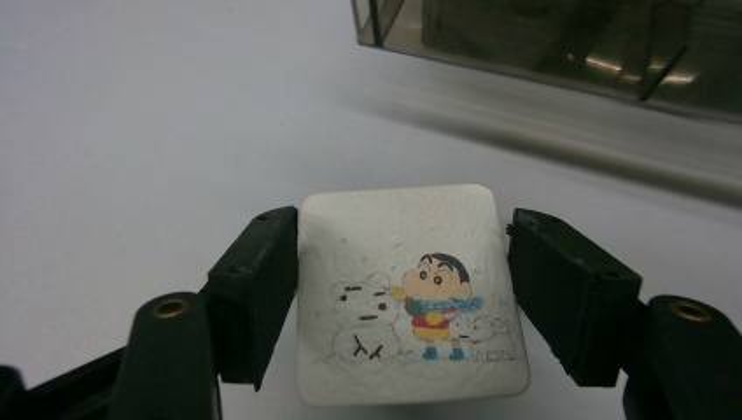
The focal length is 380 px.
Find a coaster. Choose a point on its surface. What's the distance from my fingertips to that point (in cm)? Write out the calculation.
Where the fingertips would meet: at (400, 231), depth ≈ 11.2 cm
Coaster: at (408, 329), depth ≈ 8.1 cm
Ahead = object depth - fingertip depth = 8.1 - 11.2 = -3.1 cm
Right of the fingertips ≈ -0.1 cm
Down from the fingertips ≈ 1.9 cm
Total distance = √(ahead² + right² + down²) = √((-3.1)² + (-0.1)² + 1.9²) = 3.6 cm
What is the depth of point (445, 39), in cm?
10.4
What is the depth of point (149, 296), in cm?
15.0
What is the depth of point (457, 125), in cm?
18.0
